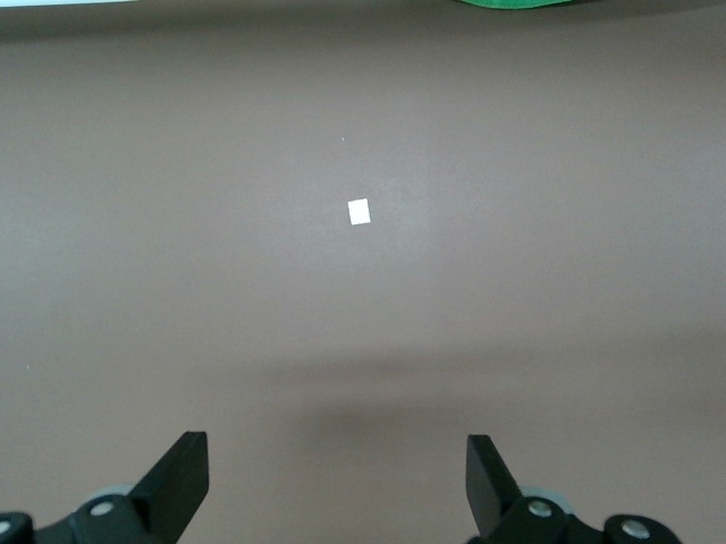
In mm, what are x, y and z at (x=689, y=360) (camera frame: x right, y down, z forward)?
(407, 106, 550)

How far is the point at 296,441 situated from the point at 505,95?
51.2cm

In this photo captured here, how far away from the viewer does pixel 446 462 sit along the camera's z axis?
1.844 ft

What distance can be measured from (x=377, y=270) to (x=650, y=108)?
395 mm

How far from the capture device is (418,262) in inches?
21.86

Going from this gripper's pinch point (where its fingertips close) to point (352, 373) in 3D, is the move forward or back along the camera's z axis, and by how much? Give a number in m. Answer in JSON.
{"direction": "forward", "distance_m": 0.398}

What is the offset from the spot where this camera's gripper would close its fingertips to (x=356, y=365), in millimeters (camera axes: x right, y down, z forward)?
(-2, 51, 397)

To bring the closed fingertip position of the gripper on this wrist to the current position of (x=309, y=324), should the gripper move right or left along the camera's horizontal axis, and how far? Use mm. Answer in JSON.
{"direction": "left", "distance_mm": 63}

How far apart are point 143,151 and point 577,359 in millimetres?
614

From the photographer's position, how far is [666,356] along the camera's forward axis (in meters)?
0.550

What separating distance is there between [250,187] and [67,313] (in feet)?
0.958

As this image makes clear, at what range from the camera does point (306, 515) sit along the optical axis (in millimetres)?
569

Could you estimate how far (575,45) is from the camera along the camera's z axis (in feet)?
1.773

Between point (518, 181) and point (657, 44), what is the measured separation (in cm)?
23.8

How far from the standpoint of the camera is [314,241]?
558 millimetres

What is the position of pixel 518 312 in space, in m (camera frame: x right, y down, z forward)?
(0.192, 0.045, 0.554)

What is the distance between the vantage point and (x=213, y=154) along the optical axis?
0.557 metres

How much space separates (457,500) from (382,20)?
61.7cm

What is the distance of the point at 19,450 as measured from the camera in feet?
1.893

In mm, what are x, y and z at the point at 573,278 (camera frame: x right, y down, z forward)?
(260, 2, 551)

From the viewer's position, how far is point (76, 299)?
1.865 feet

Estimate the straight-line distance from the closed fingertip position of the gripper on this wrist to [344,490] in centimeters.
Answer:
45.7
